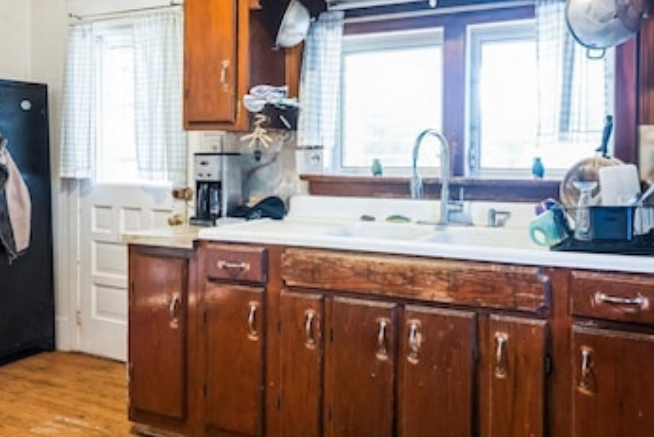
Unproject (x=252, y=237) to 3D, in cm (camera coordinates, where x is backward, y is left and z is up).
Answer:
(-230, 28, -6)

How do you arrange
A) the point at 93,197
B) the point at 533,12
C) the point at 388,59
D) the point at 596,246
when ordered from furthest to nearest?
1. the point at 93,197
2. the point at 388,59
3. the point at 533,12
4. the point at 596,246

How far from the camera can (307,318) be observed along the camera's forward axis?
221 centimetres

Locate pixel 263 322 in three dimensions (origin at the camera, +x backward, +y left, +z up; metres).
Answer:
(-2.31, 0.23, -0.39)

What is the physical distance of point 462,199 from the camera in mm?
2419

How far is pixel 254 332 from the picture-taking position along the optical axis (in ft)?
7.65

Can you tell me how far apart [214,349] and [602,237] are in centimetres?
154

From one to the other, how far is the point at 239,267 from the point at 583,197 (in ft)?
4.30

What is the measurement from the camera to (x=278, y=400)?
2311 mm

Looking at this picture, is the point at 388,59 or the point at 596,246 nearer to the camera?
the point at 596,246

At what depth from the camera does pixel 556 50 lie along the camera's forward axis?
7.09ft

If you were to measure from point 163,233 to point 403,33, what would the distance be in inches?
54.7

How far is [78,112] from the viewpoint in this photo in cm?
354

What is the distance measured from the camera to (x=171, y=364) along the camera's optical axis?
8.39ft

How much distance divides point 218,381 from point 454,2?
186 centimetres

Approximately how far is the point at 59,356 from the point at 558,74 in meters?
3.26

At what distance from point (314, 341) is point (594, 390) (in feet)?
3.18

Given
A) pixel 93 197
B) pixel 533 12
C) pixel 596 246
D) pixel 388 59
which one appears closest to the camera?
pixel 596 246

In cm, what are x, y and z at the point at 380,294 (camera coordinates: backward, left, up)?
(-206, -20, -26)

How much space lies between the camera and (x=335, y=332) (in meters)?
2.15

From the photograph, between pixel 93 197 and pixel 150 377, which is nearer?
pixel 150 377

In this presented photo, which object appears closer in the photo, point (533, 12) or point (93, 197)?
point (533, 12)

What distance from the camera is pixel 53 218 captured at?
12.5 ft
